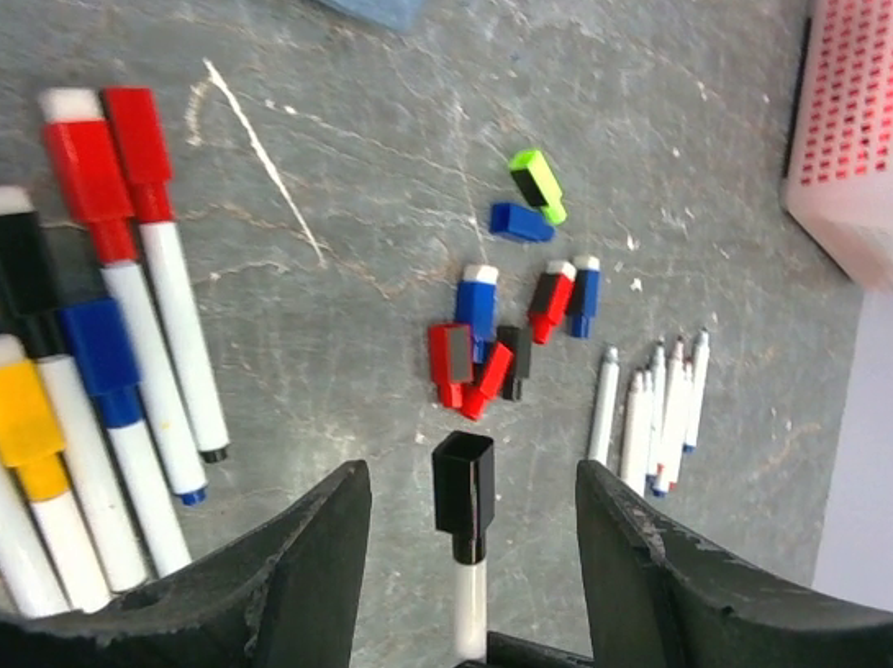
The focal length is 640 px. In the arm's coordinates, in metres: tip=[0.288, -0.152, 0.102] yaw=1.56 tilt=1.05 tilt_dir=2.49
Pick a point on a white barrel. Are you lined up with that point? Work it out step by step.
White barrel: at (2, 516)
Spot straight below the gripper: (461, 469)
Gap right in the image ≈ -0.075 m
Gap up in the image ≈ -0.012 m
Image right, in the arm's axes = (cos(yaw), sin(yaw)) = (cos(1.56), sin(1.56)) = (0.011, 1.000)
Image up, in the arm's axes = (-sin(yaw), cos(yaw)) = (-1.000, 0.011)
Move = gap right × image right + gap up × image up = -0.075 × (0.011, 1.000) + (-0.012) × (-1.000, 0.011) = (0.011, -0.075) m
New position = tip + move = (0.288, -0.152) + (0.011, -0.075) = (0.299, -0.227) m
Length of the move = √(0.011² + (-0.075)²) = 0.076 m
Lined up (within 0.02 m)? 0.076 ≥ 0.02, so no
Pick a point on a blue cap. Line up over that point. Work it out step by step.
Blue cap: at (97, 336)
Spot straight below the gripper: (461, 469)
Gap right in the image ≈ -0.053 m
Gap up in the image ≈ 0.031 m
Image right, in the arm's axes = (cos(yaw), sin(yaw)) = (cos(1.56), sin(1.56)) = (0.011, 1.000)
Image up, in the arm's axes = (-sin(yaw), cos(yaw)) = (-1.000, 0.011)
Move = gap right × image right + gap up × image up = -0.053 × (0.011, 1.000) + 0.031 × (-1.000, 0.011) = (-0.032, -0.053) m
New position = tip + move = (0.288, -0.152) + (-0.032, -0.053) = (0.256, -0.205) m
Length of the move = √((-0.032)² + (-0.053)²) = 0.062 m
Lined up before the move (within 0.02 m)? 0.062 ≥ 0.02, so no
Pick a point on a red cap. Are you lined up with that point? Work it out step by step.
Red cap: at (133, 115)
Spot straight below the gripper: (461, 469)
Gap right in the image ≈ -0.042 m
Gap up in the image ≈ 0.088 m
Image right, in the arm's axes = (cos(yaw), sin(yaw)) = (cos(1.56), sin(1.56)) = (0.011, 1.000)
Image up, in the arm's axes = (-sin(yaw), cos(yaw)) = (-1.000, 0.011)
Move = gap right × image right + gap up × image up = -0.042 × (0.011, 1.000) + 0.088 × (-1.000, 0.011) = (-0.088, -0.041) m
New position = tip + move = (0.288, -0.152) + (-0.088, -0.041) = (0.200, -0.193) m
Length of the move = √((-0.088)² + (-0.041)²) = 0.097 m
Lined up (within 0.02 m)? 0.097 ≥ 0.02, so no
